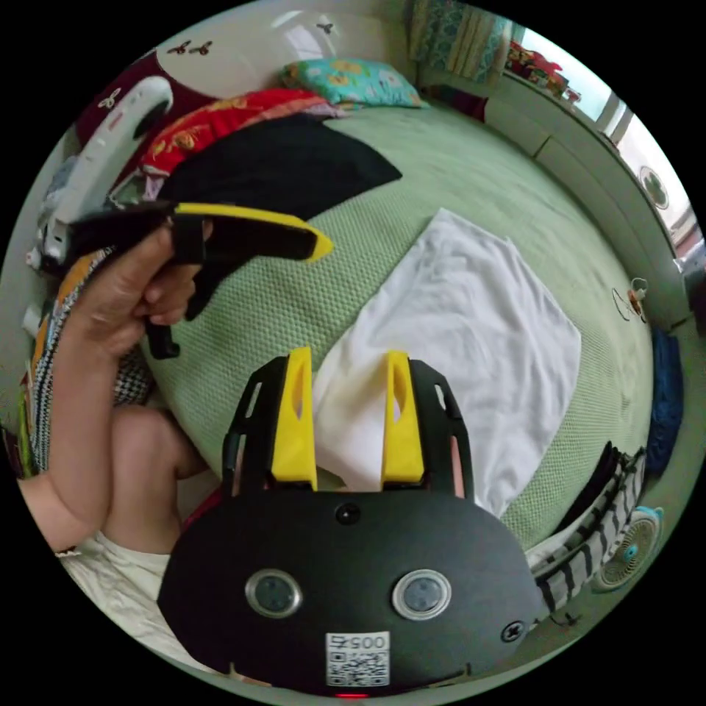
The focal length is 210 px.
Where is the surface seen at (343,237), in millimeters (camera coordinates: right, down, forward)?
(-15, -173, 270)

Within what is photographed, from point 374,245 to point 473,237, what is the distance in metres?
0.200

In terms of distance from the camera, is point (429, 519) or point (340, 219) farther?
point (340, 219)

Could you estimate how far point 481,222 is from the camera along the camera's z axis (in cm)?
31.9

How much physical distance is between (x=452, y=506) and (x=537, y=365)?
349 millimetres

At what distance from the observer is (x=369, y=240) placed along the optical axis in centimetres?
27.4

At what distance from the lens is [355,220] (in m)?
0.277

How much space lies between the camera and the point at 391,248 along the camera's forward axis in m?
0.275

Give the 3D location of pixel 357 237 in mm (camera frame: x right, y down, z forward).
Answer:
(5, -176, 273)

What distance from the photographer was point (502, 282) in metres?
0.289

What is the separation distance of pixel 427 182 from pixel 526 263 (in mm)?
269

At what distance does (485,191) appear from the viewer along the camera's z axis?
355 millimetres

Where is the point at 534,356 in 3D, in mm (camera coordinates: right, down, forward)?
(298, -1, 264)

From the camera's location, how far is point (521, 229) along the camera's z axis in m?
0.335

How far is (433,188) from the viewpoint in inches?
13.00

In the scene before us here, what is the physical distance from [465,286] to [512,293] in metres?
0.110

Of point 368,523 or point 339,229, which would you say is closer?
point 368,523

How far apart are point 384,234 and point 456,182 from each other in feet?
1.005

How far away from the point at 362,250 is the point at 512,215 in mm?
432

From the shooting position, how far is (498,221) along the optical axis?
32.8cm

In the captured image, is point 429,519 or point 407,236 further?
point 407,236
